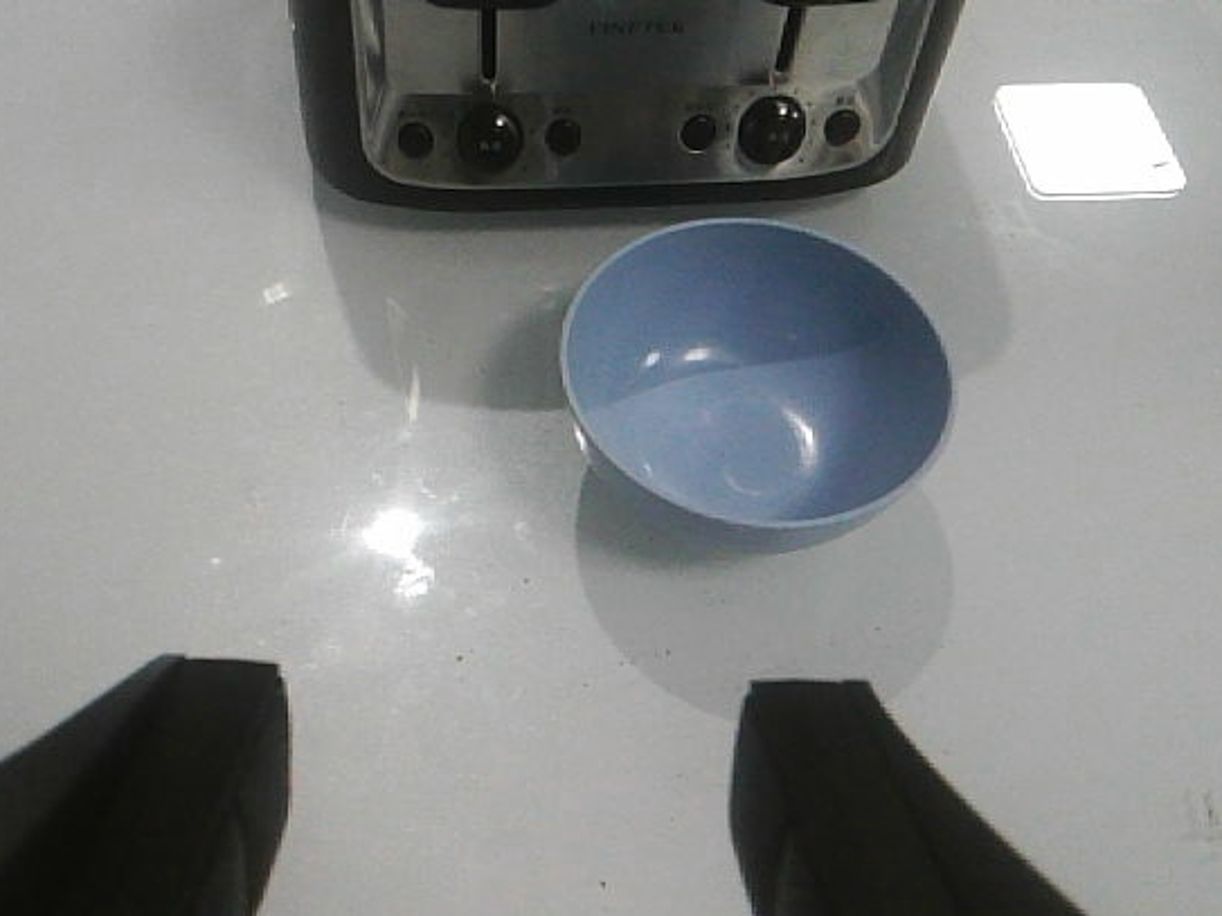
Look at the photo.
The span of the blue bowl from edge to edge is 0.132 metres.
